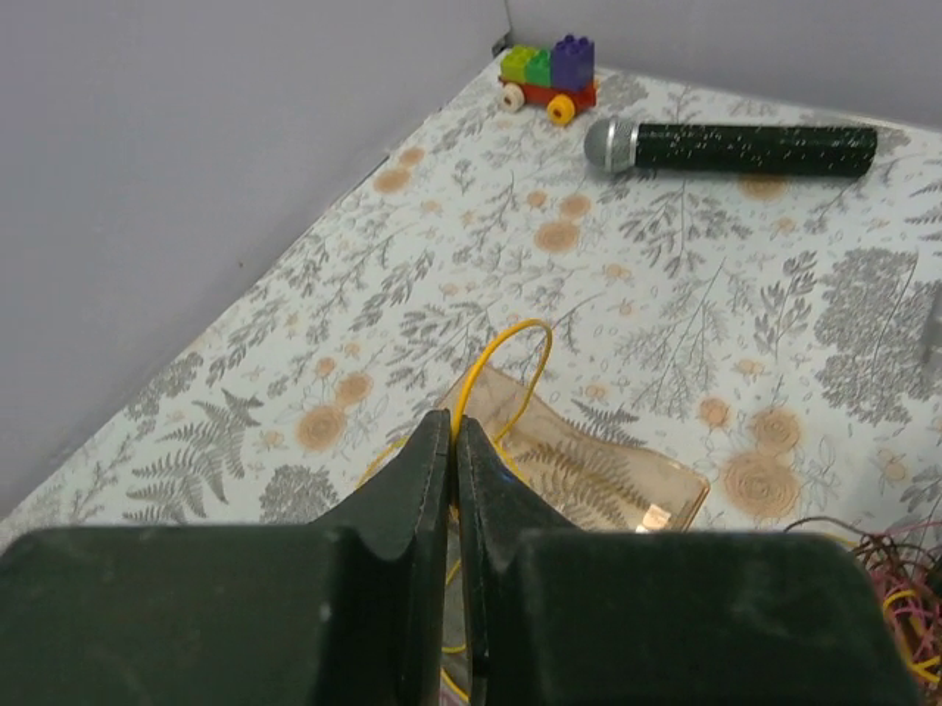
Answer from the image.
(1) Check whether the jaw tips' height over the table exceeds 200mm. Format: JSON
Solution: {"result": true}
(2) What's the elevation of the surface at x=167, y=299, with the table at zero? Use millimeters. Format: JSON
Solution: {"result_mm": 39}
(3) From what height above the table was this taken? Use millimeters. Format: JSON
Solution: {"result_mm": 374}
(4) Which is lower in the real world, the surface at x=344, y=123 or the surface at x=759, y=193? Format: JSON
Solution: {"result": "surface at x=759, y=193"}
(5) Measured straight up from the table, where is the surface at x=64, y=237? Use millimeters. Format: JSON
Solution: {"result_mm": 140}
